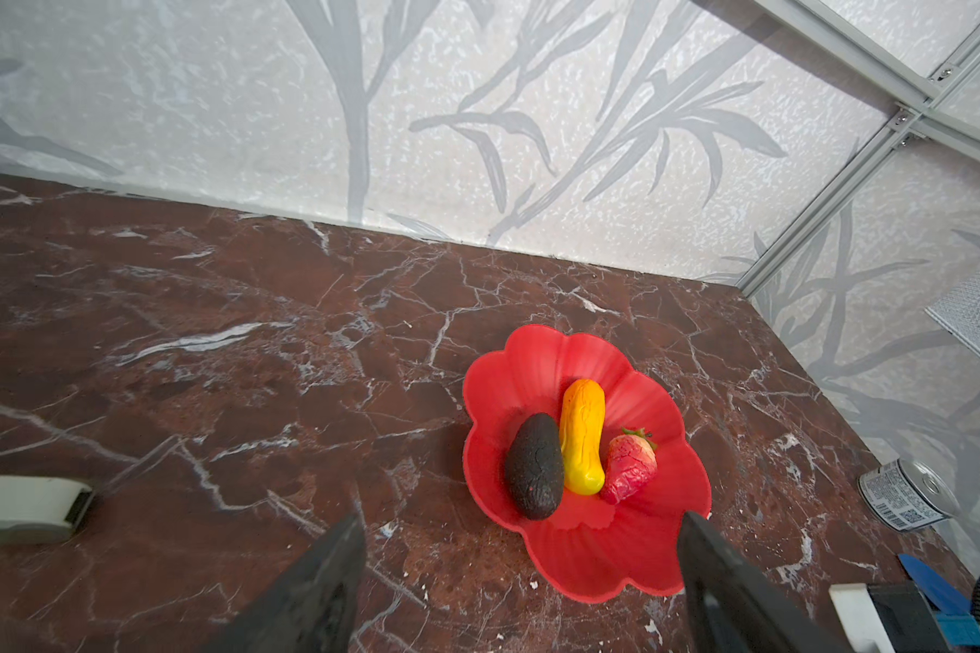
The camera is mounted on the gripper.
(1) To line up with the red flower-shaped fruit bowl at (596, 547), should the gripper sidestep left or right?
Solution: right
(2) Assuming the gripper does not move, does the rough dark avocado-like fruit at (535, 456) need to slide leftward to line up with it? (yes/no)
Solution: yes
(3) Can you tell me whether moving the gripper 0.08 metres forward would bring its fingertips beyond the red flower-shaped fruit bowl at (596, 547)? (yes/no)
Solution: no
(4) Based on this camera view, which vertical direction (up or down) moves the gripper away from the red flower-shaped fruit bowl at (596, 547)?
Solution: up
